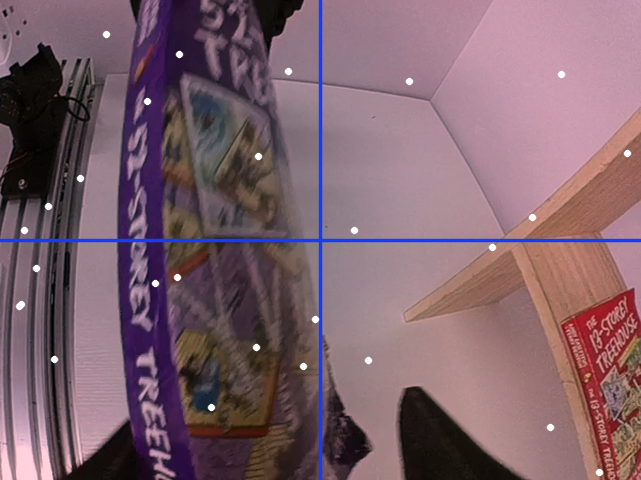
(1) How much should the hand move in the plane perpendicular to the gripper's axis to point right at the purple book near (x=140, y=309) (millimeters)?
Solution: 27 mm left / 46 mm up.
